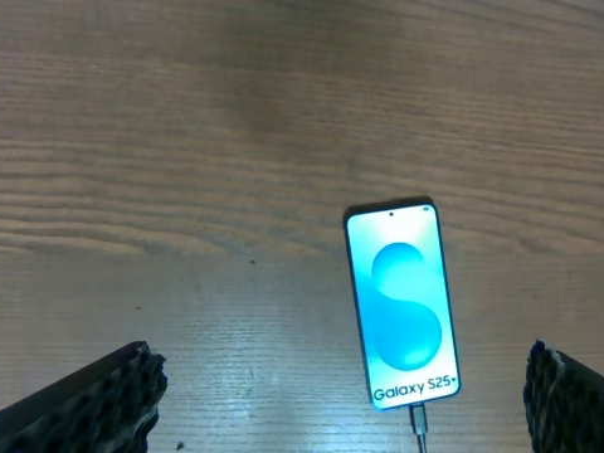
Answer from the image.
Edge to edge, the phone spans 74 millimetres.
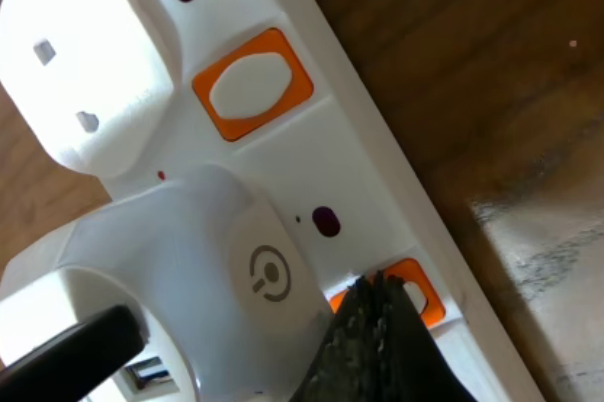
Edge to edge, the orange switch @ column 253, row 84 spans 15 millimetres.
